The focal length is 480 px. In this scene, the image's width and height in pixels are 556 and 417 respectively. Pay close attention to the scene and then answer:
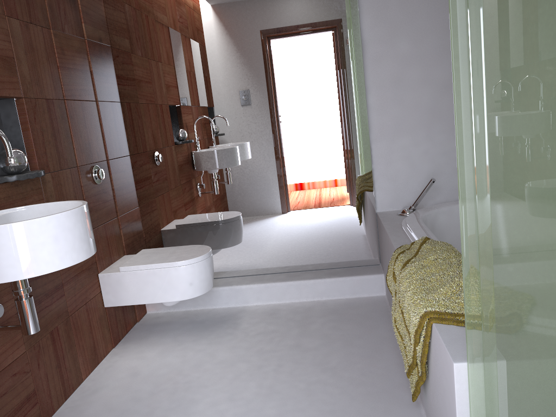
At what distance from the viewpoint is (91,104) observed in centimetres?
252

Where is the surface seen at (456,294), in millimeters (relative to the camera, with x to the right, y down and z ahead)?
(525, 253, 1417)

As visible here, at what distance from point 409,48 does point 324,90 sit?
517mm

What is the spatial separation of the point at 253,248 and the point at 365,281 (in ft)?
2.31

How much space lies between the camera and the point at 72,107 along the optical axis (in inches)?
91.5

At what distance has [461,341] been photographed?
4.05 ft

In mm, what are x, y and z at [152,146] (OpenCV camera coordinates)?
(-757, -371, 2900)

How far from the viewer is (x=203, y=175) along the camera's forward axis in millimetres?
2902

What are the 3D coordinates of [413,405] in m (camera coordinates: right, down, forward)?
(0.49, 0.71, 1.73)

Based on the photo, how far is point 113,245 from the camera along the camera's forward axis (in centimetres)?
261

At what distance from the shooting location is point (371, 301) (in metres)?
2.70

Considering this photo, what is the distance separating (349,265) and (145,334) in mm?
1242

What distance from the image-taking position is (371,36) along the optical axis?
2678mm

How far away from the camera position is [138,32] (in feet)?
9.11

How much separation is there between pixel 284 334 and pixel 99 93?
1.62 metres

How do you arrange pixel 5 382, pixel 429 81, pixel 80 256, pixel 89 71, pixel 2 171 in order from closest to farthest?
1. pixel 80 256
2. pixel 5 382
3. pixel 2 171
4. pixel 89 71
5. pixel 429 81

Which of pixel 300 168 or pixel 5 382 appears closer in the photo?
pixel 5 382

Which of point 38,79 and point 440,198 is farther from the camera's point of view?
point 440,198

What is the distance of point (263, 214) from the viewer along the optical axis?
2914 mm

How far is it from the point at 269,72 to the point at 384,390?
1.79m

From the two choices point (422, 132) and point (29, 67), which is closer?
point (29, 67)

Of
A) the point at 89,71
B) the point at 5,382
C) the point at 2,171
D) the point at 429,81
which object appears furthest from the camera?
the point at 429,81

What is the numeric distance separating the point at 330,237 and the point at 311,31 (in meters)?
1.19
